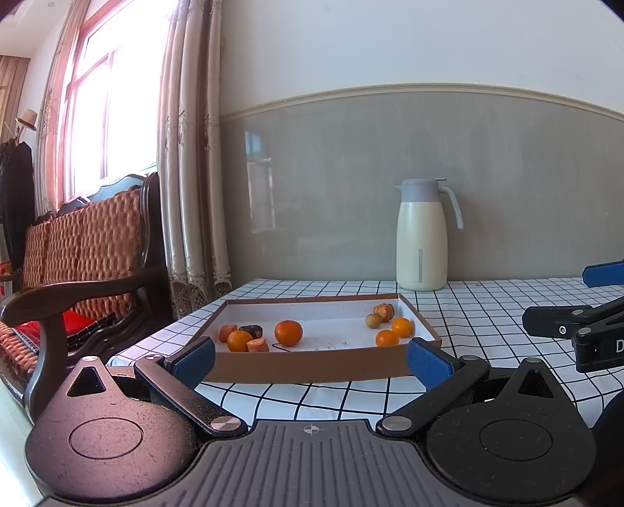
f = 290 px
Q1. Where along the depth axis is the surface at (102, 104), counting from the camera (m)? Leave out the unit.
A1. 1.139

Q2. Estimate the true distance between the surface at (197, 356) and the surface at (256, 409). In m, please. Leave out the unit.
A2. 0.216

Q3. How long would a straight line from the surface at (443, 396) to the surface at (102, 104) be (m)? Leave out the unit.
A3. 1.903

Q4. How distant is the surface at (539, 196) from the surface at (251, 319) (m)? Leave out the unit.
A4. 0.829

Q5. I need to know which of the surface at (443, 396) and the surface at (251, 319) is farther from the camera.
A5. surface at (251, 319)

